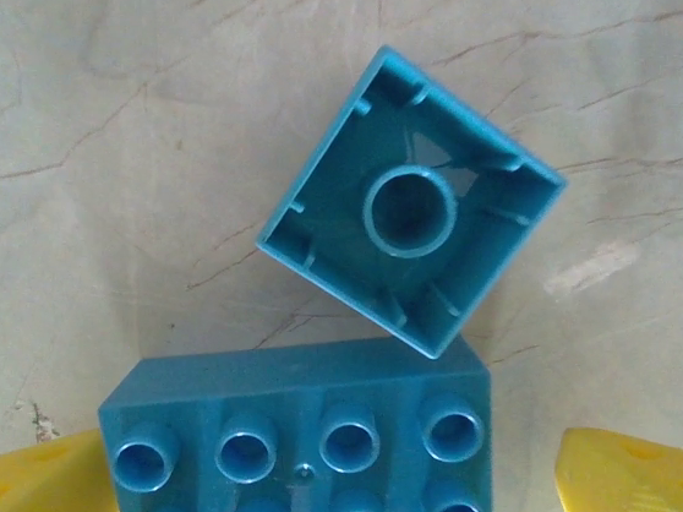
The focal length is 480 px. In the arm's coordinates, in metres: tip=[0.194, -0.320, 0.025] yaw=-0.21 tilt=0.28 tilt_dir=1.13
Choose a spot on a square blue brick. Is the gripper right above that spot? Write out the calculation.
Square blue brick: pixel (410, 216)
Going straight down, the gripper lands at: (342, 454)
Error right in the image ≈ 0.013 m
Error up in the image ≈ 0.046 m
Image right, in the arm's axes = (cos(yaw), sin(yaw)) = (cos(-0.21), sin(-0.21)) = (0.978, -0.208)
Image up, in the arm's axes = (-sin(yaw), cos(yaw)) = (0.208, 0.978)
Move = error right × image right + error up × image up = 0.013 × (0.978, -0.208) + 0.046 × (0.208, 0.978) = (0.022, 0.042) m
New position = tip + move = (0.194, -0.320) + (0.022, 0.042) = (0.216, -0.278) m
Distance to move = √(0.022² + 0.042²) = 0.047 m
Lined up (within 0.02 m)? 0.047 ≥ 0.02, so no
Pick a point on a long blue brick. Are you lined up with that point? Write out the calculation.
Long blue brick: pixel (295, 459)
Going straight down, the gripper lands at: (342, 454)
Error right in the image ≈ -0.008 m
Error up in the image ≈ 0.008 m
Image right, in the arm's axes = (cos(yaw), sin(yaw)) = (cos(-0.21), sin(-0.21)) = (0.978, -0.208)
Image up, in the arm's axes = (-sin(yaw), cos(yaw)) = (0.208, 0.978)
Move = error right × image right + error up × image up = -0.008 × (0.978, -0.208) + 0.008 × (0.208, 0.978) = (-0.006, 0.009) m
New position = tip + move = (0.194, -0.320) + (-0.006, 0.009) = (0.188, -0.311) m
Distance to move = √((-0.006)² + 0.009²) = 0.011 m
Lined up (within 0.02 m)? 0.011 < 0.02, so yes
